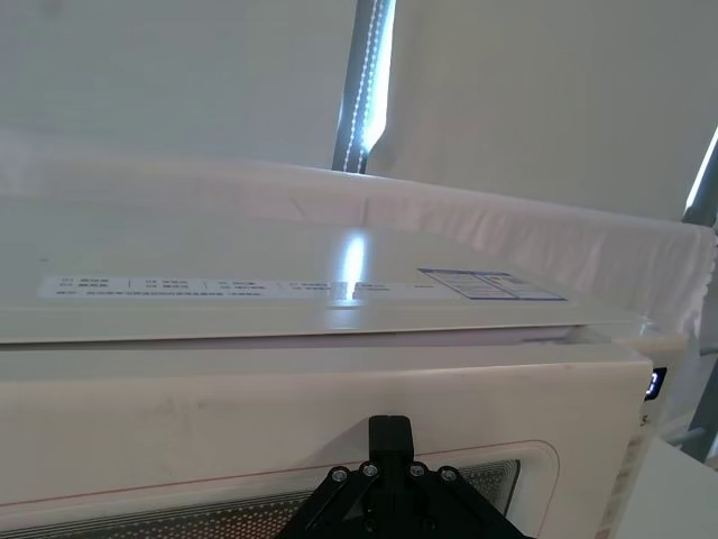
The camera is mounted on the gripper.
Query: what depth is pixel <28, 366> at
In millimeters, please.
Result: 147
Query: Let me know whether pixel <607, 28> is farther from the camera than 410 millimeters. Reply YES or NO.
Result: YES.
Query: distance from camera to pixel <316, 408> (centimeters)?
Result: 17
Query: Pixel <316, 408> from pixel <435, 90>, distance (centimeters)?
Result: 71
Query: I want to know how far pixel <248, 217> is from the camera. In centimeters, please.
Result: 48
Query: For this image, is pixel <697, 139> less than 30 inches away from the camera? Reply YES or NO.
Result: NO.
